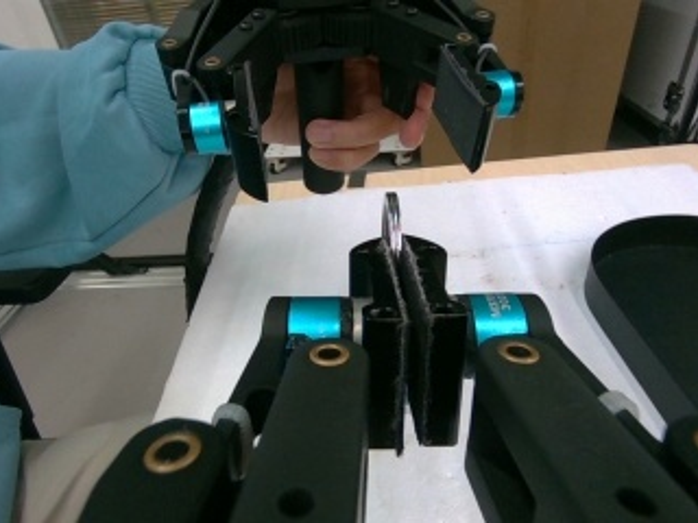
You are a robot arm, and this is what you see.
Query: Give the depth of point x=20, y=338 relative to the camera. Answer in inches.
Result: 59 inches from the camera.
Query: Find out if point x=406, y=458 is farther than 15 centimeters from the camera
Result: Yes
